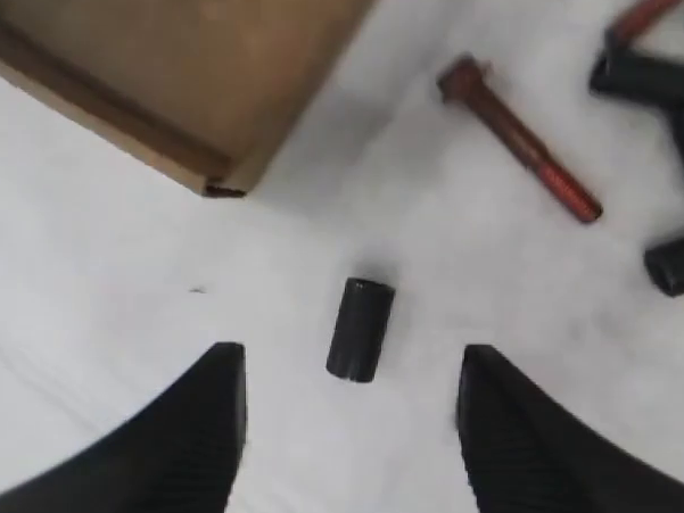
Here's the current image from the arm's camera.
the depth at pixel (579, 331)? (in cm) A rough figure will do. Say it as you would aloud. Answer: twenty-one centimetres
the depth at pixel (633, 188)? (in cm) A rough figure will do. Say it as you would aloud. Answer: twenty centimetres
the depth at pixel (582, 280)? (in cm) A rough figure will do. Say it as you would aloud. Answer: twenty centimetres
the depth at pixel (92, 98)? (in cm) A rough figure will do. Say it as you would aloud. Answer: twenty-one centimetres
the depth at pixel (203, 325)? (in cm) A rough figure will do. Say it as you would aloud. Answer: twenty-three centimetres
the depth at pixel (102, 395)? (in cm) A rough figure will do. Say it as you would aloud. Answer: twenty-three centimetres
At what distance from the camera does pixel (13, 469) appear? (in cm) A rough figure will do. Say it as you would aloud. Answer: twenty-four centimetres
